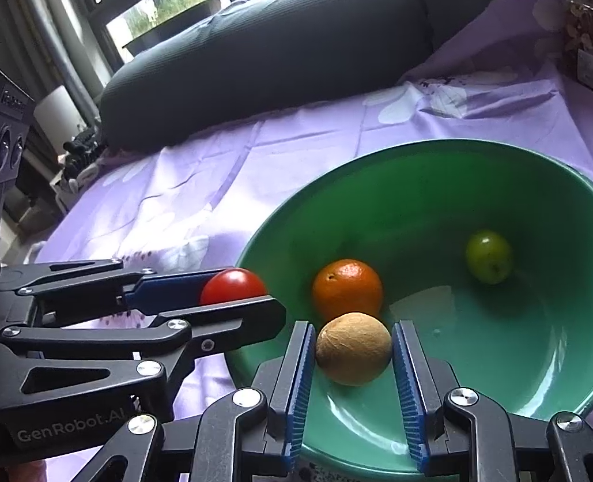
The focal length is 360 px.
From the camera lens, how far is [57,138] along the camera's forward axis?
1099mm

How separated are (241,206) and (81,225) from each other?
1.299 ft

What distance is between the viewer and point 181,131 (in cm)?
67.9

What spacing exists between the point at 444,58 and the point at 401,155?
350 mm

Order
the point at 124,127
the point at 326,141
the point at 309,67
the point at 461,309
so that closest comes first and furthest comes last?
the point at 461,309
the point at 326,141
the point at 309,67
the point at 124,127

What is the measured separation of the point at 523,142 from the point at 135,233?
45.0 centimetres

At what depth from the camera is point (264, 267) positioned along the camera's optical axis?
21.5 cm

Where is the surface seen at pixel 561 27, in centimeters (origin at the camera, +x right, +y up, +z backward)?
(36.3, 31.3, -33.3)

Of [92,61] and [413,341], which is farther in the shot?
[92,61]

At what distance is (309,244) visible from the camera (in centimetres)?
24.0

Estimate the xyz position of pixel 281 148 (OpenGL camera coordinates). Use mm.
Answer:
(-22, 122, -463)

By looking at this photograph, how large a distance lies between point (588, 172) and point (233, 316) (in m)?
0.29

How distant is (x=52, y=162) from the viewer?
124.3 cm

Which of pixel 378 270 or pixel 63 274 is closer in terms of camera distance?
pixel 63 274

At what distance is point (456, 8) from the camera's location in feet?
1.39

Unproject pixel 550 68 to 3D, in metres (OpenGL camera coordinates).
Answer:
(0.325, 0.233, -0.340)

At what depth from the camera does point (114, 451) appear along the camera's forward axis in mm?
60

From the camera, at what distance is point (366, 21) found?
487 mm

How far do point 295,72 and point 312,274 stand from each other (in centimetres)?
44.0

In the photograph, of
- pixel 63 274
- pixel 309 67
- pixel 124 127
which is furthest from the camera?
pixel 124 127

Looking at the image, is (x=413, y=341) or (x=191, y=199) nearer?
(x=413, y=341)

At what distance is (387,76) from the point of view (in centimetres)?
51.9

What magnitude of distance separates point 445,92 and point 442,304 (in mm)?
305
